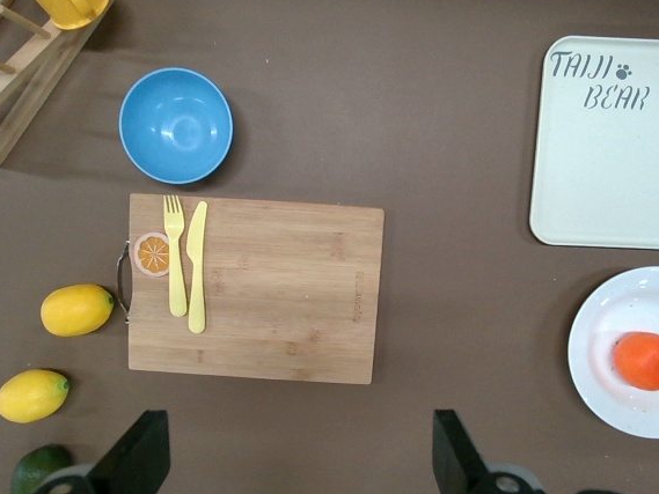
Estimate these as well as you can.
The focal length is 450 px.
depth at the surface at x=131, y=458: 12 centimetres
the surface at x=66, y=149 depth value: 59 centimetres
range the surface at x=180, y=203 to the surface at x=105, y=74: 19 centimetres
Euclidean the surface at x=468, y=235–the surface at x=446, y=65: 22 centimetres
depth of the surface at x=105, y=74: 58 centimetres
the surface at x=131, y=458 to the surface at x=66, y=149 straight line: 58 centimetres
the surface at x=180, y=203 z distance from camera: 58 centimetres
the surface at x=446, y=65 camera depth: 58 centimetres
